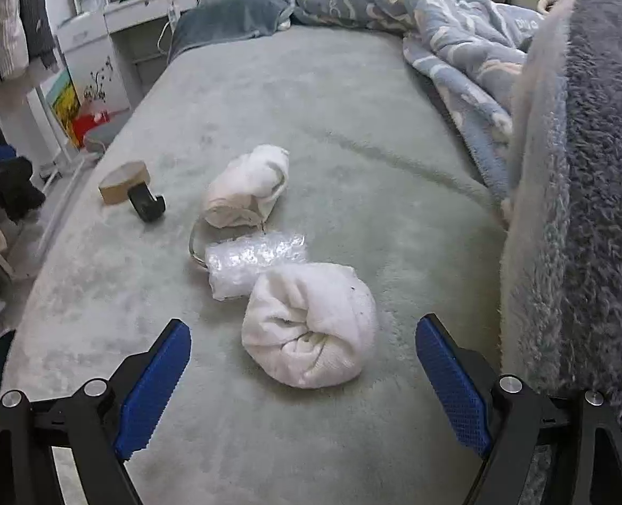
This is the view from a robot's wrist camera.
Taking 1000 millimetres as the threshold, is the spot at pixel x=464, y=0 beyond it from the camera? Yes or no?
No.
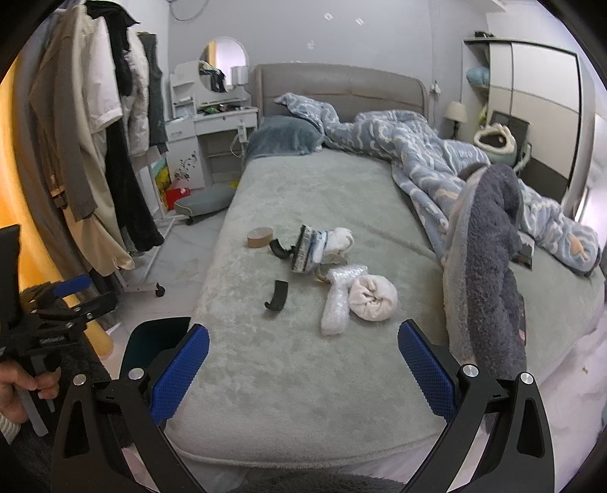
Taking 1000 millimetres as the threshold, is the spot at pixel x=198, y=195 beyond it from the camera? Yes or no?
Yes.
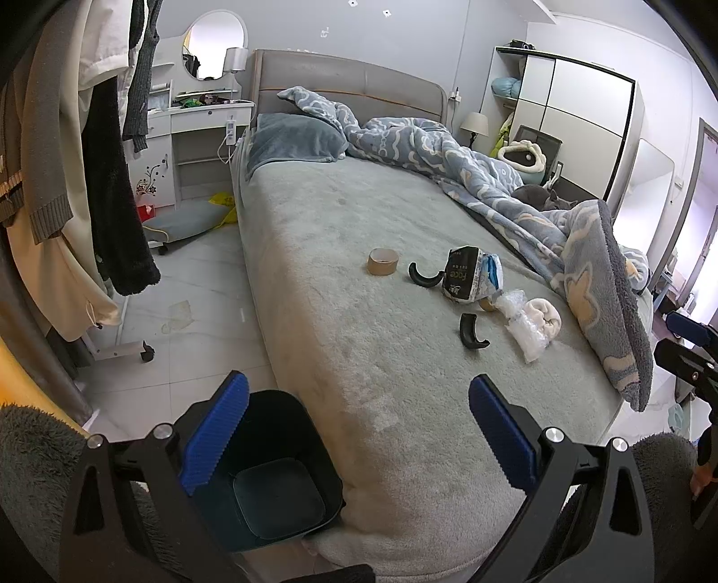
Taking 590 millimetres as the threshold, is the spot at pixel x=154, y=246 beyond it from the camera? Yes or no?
Yes.
